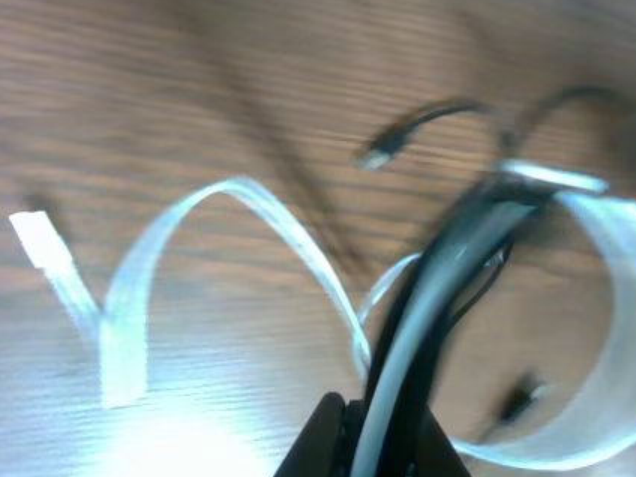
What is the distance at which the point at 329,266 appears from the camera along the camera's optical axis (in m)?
0.287

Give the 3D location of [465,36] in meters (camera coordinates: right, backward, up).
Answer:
(0.097, -0.311, 0.132)

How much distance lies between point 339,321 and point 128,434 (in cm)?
12.4

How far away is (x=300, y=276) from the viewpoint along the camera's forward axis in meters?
0.281

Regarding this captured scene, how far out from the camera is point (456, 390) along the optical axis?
1.047ft

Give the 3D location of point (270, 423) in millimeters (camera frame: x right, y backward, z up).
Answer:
(-26, -279, -105)

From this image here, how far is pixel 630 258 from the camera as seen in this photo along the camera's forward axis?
37.1cm

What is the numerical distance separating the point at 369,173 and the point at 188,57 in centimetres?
11.5

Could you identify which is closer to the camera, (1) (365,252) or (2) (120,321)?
(2) (120,321)

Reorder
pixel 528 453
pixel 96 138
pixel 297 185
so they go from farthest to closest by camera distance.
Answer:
pixel 528 453 → pixel 297 185 → pixel 96 138

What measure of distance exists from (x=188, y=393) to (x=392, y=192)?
16.2 cm

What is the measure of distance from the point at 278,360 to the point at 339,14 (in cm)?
20.2

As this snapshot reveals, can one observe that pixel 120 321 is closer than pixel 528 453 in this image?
Yes

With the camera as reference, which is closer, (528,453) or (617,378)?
(528,453)

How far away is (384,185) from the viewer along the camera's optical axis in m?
0.296

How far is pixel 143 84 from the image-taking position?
0.252 metres

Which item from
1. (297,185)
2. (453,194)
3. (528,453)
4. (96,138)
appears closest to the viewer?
(96,138)

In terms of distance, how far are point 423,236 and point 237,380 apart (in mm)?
141

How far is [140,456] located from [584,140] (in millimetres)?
358

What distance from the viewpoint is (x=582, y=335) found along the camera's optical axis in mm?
356

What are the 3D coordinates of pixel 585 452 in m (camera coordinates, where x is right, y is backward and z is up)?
(0.214, -0.362, -0.171)

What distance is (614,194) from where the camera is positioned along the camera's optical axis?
1.183 feet

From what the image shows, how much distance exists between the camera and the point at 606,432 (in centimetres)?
36.9
